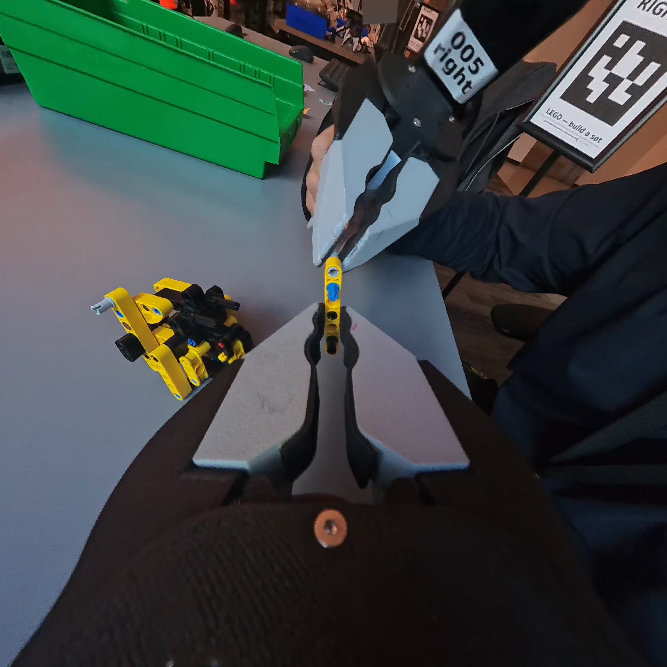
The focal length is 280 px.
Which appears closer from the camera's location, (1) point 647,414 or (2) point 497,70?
(2) point 497,70

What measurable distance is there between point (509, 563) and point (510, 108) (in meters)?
1.146

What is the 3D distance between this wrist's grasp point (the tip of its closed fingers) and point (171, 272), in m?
0.156

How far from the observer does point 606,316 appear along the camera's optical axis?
0.893ft

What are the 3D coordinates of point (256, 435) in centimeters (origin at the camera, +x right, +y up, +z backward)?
(-1.9, -2.6, -7.0)

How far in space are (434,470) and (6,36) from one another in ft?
1.723

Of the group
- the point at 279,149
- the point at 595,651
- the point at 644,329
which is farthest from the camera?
the point at 279,149

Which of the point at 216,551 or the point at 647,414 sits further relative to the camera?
the point at 647,414

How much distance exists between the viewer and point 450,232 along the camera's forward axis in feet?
1.135

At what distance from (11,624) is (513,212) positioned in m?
0.493

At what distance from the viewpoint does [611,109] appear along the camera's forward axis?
66.0 cm

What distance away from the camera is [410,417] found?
7.5 centimetres

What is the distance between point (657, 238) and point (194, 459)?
15.32 inches

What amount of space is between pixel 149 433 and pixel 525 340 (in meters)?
0.536

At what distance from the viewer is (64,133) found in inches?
12.13

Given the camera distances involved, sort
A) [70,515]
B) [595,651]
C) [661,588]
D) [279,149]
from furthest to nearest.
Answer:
[279,149], [661,588], [70,515], [595,651]

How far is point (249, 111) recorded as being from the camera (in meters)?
0.310

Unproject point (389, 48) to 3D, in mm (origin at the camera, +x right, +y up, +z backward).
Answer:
(397, 2030, -1991)

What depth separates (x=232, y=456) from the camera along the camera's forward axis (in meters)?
0.065

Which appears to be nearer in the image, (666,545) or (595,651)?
(595,651)

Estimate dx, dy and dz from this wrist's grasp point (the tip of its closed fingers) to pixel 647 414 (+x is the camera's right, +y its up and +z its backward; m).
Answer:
(0.235, -0.076, -0.058)

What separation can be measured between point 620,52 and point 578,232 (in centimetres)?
72.7

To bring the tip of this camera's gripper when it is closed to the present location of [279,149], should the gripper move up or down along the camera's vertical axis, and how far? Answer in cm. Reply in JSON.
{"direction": "up", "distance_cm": 20.8}

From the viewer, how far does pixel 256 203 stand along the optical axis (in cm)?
33.4

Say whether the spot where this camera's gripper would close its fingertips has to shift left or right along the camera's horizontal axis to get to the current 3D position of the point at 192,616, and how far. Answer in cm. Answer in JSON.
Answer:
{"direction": "left", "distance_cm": 2.0}

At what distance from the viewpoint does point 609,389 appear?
0.819 ft

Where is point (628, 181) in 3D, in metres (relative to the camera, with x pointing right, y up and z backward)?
(0.306, 0.157, -0.290)
